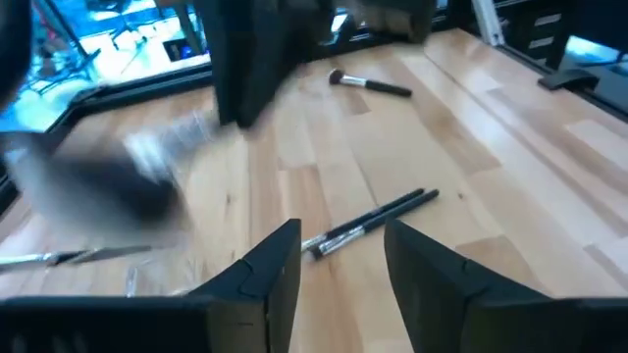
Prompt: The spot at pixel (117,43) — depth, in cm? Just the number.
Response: 352.4

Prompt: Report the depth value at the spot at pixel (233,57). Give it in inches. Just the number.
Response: 6.3

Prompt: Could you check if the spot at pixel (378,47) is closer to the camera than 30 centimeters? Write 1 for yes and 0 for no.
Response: 0

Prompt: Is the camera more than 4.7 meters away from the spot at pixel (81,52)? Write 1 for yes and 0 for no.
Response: 0

